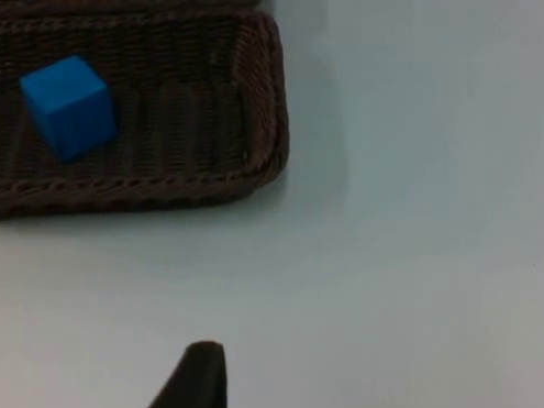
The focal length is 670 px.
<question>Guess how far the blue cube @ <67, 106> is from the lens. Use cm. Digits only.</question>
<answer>49.2</answer>
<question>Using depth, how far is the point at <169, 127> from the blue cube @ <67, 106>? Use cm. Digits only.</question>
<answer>8.9</answer>
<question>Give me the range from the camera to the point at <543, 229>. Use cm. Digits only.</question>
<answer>48.5</answer>
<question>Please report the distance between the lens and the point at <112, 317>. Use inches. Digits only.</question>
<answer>17.7</answer>
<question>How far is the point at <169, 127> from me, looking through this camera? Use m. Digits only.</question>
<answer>0.550</answer>
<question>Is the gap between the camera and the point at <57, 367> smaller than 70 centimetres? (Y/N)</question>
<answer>Y</answer>
